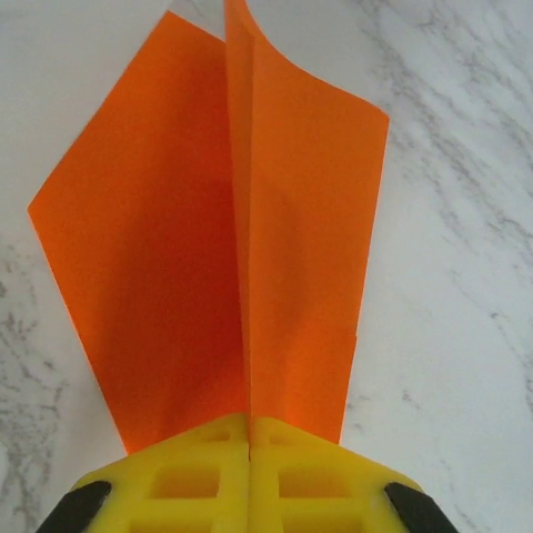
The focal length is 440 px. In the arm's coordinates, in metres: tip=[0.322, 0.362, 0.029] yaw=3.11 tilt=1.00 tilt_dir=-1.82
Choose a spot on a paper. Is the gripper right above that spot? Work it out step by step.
Paper: pixel (204, 217)
Spot straight below the gripper: (232, 448)
Error right in the picture ~ -0.011 m
Error up in the picture ~ 0.064 m
Picture right, in the arm's axes = (cos(yaw), sin(yaw)) = (cos(3.11), sin(3.11)) = (-1.000, 0.032)
Picture up, in the arm's axes = (-sin(yaw), cos(yaw)) = (-0.032, -1.000)
Move = error right * picture right + error up * picture up = -0.011 * (-1.000, 0.032) + 0.064 * (-0.032, -1.000) = (0.009, -0.064) m
Target = tip + move = (0.322, 0.362) + (0.009, -0.064) = (0.331, 0.298) m
Length of the move = sqrt(0.009**2 + (-0.064)**2) = 0.065 m
Lined up (within 0.02 m)? 0.065 >= 0.02, so no
